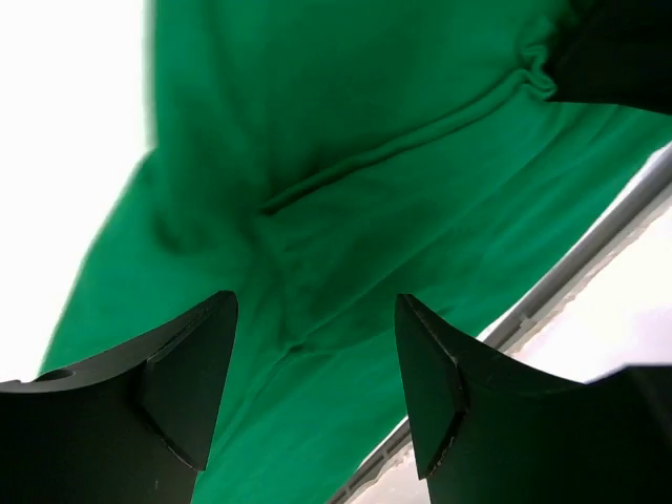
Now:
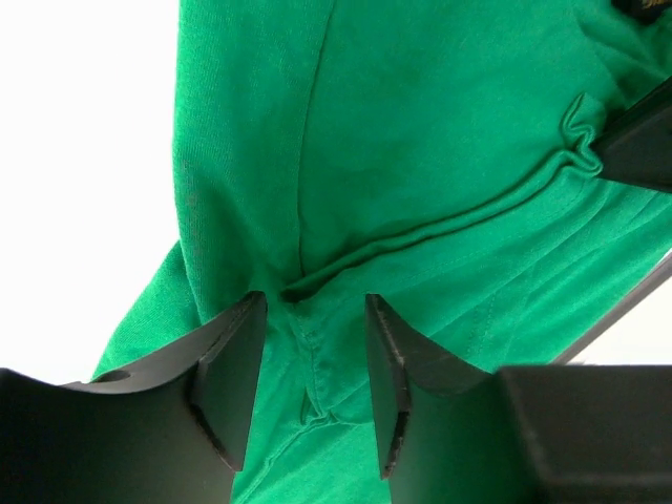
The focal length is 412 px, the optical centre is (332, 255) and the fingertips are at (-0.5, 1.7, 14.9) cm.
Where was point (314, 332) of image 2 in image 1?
[292, 253]
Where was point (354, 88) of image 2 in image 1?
out of view
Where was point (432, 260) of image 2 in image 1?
[407, 175]
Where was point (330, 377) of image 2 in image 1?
[309, 302]
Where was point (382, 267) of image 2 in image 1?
[359, 182]
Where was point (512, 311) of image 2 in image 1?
[483, 235]
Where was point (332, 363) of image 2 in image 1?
[311, 288]
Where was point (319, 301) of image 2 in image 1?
[296, 217]
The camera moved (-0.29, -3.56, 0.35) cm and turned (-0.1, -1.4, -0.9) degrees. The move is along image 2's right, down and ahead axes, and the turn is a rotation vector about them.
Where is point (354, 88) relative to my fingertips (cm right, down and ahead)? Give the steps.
Same point in image 1: out of view, so can't triangulate
Estimated depth ≈ 13.0 cm
Right of the camera = (x - centre x) × depth / focal length = (354 - 332) × 13.0 / 412 = 0.7 cm
Down from the camera = (y - centre y) × depth / focal length = (88 - 255) × 13.0 / 412 = -5.3 cm
From the fingertips = (right, down, depth) - fingertips = (0.7, -5.3, 13.0) - (-0.5, 1.7, 14.9) = (1.2, -7.0, -1.9) cm
Would closing now pinch that exact spot? no
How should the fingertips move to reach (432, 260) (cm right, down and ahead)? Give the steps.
Same point in image 1: (407, 175)
Lens distortion: small
With the camera's turn undone = (407, 175) rotated by (0.1, 1.4, 0.9) degrees = (419, 175)
Disparity in y = 175 - 260 = -85 px
Pixels from centre = 175 - 255 = -80 px
Depth = (focal length × move down - pixels from centre × move ahead) / disparity = (412 × (-3.56) - (-80) × 0.35) / (-85) = (-1466.72 - (-28)) / (-85) = -1438.72 / (-85) = 16.9 cm
Right of the camera = (x - centre x) × depth / focal length = (432 - 332) × 16.9 / 412 = 4.1 cm
Down from the camera = (y - centre y) × depth / focal length = (260 - 255) × 16.9 / 412 = 0.2 cm
From the fingertips = (right, down, depth) - fingertips = (4.1, 0.2, 16.9) - (-0.5, 1.7, 14.9) = (4.6, -1.5, 2.0) cm
Would closing now pinch that exact spot? no
